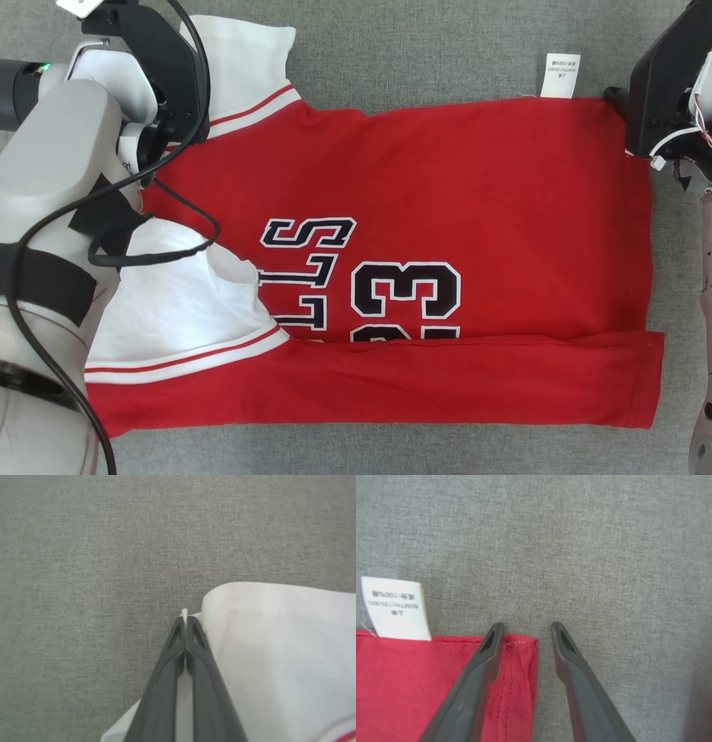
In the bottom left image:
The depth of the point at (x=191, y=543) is 0.101 m.
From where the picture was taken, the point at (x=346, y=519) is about 0.099 m away.
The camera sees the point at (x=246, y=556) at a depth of 0.096 m.
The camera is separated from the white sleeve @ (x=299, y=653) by 0.088 m.
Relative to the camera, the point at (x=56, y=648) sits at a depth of 0.094 m.
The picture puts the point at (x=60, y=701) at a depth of 0.088 m.
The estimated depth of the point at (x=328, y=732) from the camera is 0.080 m.
